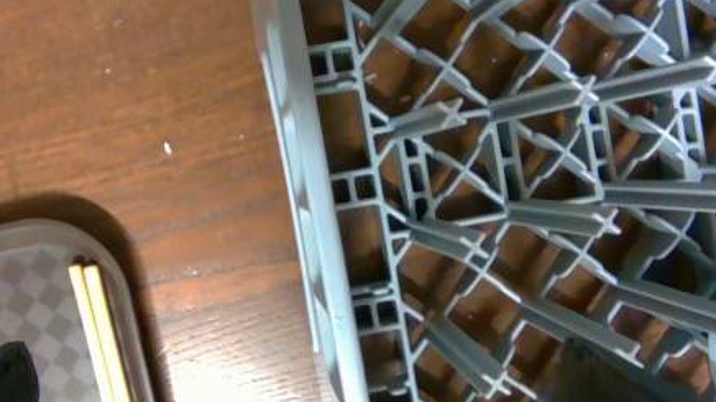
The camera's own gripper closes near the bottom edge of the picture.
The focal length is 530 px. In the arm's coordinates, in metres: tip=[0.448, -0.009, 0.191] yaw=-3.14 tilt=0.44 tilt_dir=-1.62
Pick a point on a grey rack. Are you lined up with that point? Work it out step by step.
Grey rack: pixel (603, 150)
Going straight down, the gripper lands at: (274, 260)
Error right in the image ~ 0.175 m
Error up in the image ~ 0.061 m
Image right, in the arm's axes = (cos(yaw), sin(yaw)) = (cos(-3.14), sin(-3.14)) = (-1.000, -0.002)
Image up, in the arm's axes = (-sin(yaw), cos(yaw)) = (0.002, -1.000)
Move = error right * image right + error up * image up = 0.175 * (-1.000, -0.002) + 0.061 * (0.002, -1.000) = (-0.175, -0.061) m
New position = tip + move = (0.448, -0.009) + (-0.175, -0.061) = (0.273, -0.070) m
Length of the move = sqrt((-0.175)**2 + (-0.061)**2) = 0.185 m
Lined up (within 0.02 m)? 0.185 >= 0.02, so no
